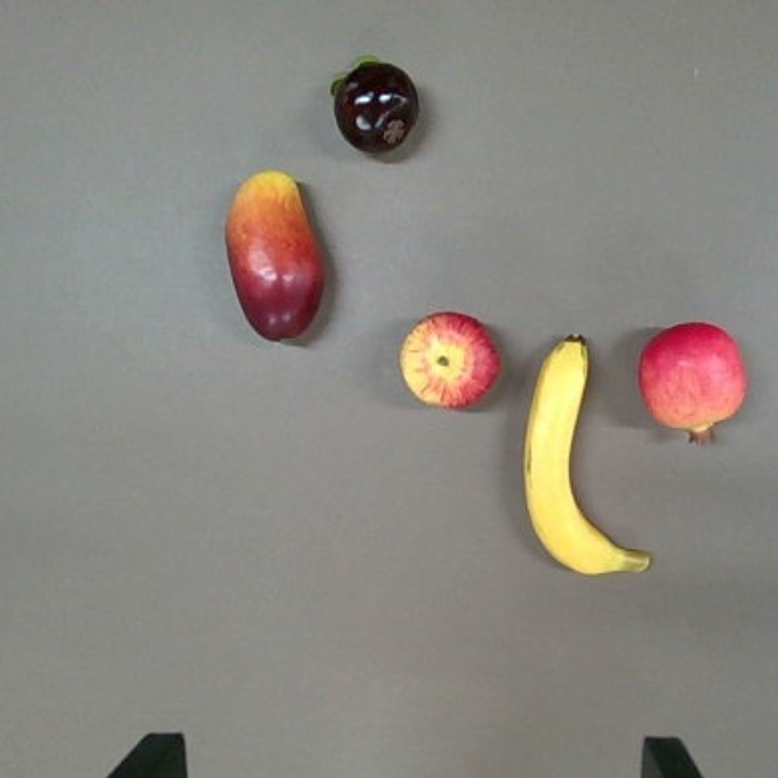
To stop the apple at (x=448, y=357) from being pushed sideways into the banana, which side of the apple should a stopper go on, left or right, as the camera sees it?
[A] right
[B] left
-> A
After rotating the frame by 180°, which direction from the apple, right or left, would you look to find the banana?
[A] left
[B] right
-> A
